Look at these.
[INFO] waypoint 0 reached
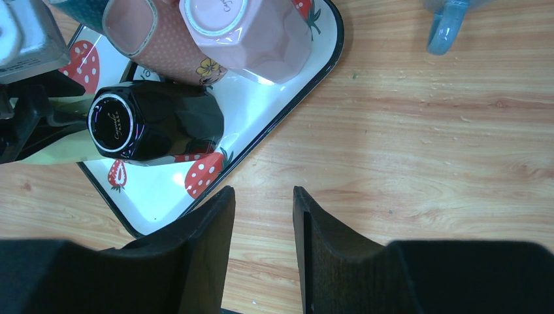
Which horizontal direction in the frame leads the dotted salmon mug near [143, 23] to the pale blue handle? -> right
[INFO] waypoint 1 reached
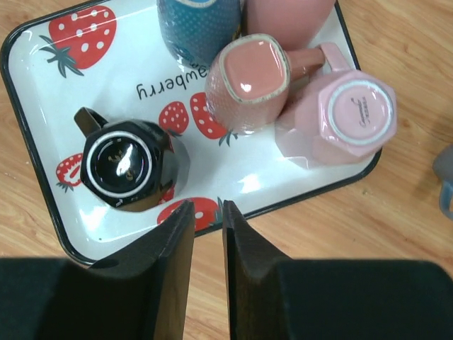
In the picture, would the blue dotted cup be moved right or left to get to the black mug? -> left
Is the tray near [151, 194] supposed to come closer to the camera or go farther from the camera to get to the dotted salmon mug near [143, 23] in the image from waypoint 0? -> closer
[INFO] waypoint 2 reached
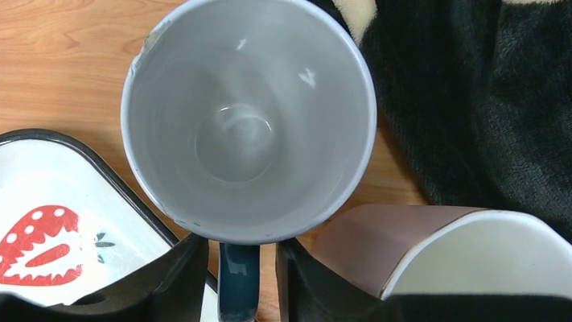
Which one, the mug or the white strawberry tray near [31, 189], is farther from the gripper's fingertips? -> the white strawberry tray
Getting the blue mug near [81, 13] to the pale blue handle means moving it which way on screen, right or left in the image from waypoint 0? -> right
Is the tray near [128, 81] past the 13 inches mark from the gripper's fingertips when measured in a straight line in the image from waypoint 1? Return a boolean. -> false
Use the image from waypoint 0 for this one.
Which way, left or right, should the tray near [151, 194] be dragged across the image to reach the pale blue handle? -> right
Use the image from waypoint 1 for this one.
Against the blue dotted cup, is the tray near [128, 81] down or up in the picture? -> down
